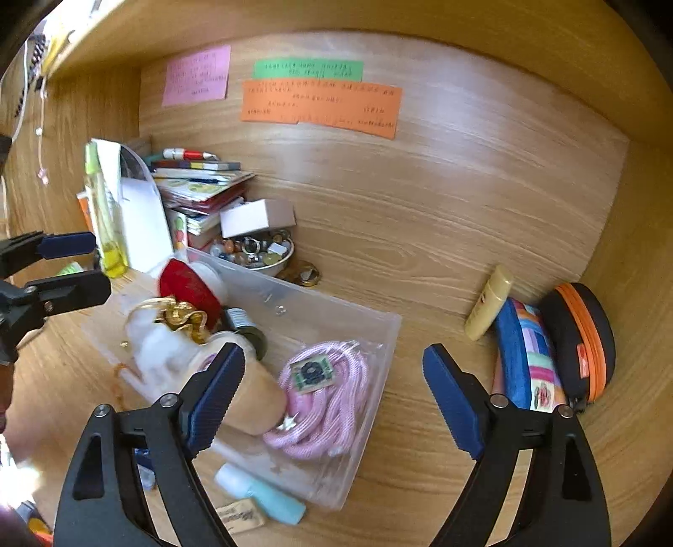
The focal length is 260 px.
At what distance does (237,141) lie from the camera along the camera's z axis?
0.31 metres

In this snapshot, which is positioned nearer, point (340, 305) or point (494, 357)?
point (340, 305)

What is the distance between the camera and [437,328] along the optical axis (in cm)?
32.5

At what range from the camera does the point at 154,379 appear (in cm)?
15.6

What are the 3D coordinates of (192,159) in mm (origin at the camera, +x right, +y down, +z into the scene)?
(-202, -173, 307)

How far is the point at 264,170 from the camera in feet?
1.08

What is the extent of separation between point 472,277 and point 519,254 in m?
0.07

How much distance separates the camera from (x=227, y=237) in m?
0.31

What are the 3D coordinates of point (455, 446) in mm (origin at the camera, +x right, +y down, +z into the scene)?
(118, 161, 192)

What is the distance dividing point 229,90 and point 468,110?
1.020ft

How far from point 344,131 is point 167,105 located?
0.32 metres

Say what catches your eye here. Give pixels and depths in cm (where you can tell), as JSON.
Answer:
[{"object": "small wooden tag", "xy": [239, 515]}, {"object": "orange zip", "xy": [591, 336]}, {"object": "pale blue tube", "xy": [261, 492], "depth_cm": 13.7}, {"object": "white box", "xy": [256, 216], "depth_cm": 28.7}, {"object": "cream bottle", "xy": [490, 301], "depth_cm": 27.4}, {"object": "blue striped pouch", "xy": [530, 358], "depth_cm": 20.5}]

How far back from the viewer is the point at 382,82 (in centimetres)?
22.5

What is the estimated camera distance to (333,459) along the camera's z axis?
0.18 m

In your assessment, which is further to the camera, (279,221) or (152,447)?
(279,221)

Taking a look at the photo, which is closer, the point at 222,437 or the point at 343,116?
the point at 222,437

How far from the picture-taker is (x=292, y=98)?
0.26 meters

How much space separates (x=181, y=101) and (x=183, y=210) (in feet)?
0.69
